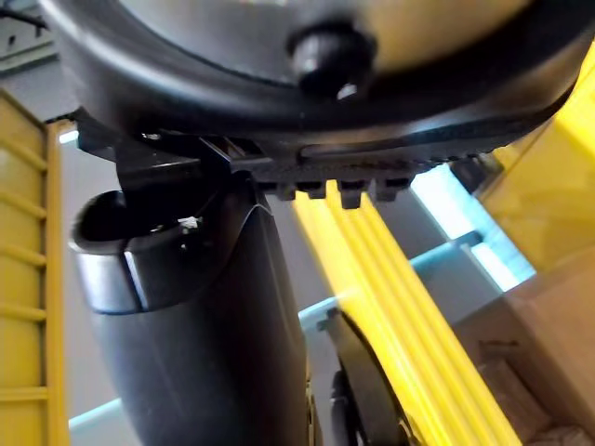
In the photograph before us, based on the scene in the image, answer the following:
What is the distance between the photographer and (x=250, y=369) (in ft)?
0.22

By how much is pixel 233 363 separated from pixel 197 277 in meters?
0.02

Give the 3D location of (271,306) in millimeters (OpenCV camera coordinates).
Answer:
(-8, 21, 74)

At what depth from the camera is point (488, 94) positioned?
0.05m

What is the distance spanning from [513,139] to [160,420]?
4.05 inches

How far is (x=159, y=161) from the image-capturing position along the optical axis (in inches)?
2.43

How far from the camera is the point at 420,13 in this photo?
0.144ft

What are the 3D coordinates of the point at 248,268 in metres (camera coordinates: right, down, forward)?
(-0.013, 0.010, 0.066)

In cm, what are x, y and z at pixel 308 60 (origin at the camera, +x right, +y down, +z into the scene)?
(0.1, -2.8, 4.8)

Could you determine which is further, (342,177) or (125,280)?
(342,177)

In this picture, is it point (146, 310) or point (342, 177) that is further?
point (342, 177)

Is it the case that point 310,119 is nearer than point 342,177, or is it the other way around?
point 310,119

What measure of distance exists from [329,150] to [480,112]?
0.100ft

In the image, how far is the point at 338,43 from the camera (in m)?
0.05

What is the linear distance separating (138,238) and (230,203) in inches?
0.75

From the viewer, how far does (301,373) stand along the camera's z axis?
0.294 ft

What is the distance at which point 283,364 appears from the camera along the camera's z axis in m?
0.08

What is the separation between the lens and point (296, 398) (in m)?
0.08

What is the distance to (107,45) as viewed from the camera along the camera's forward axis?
47 millimetres
